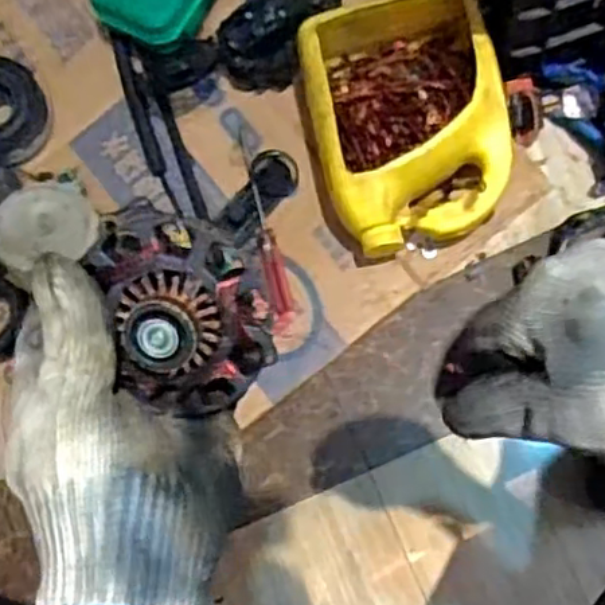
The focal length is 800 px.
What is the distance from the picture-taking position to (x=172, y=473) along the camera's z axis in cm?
29.8

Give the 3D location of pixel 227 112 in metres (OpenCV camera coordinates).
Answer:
(-0.073, -0.190, 0.916)

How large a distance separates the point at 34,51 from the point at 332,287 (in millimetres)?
428

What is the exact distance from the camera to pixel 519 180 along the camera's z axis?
0.840 meters

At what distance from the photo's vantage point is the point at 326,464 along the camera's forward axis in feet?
2.649

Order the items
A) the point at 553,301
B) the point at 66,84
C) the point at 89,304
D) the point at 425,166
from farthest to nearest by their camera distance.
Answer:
1. the point at 66,84
2. the point at 425,166
3. the point at 89,304
4. the point at 553,301

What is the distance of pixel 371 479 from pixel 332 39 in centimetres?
42.8

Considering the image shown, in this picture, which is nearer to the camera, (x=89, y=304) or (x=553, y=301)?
(x=553, y=301)

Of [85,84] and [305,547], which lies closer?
[305,547]

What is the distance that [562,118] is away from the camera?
872 mm

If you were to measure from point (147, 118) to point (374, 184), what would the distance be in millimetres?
292

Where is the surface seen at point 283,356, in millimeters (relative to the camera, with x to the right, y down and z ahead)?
(-18, 62, 861)

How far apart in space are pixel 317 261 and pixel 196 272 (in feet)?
1.760

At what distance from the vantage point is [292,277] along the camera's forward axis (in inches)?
33.71

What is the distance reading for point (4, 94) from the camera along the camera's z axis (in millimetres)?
949

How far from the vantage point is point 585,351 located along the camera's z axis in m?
0.259

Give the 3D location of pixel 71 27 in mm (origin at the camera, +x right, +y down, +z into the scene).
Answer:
(-244, -284, 981)

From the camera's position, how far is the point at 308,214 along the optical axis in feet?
2.854

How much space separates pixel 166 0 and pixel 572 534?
0.684 m

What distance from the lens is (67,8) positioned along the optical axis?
3.246ft

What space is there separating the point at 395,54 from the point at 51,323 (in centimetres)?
65.4

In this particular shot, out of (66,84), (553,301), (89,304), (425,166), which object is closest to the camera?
(553,301)
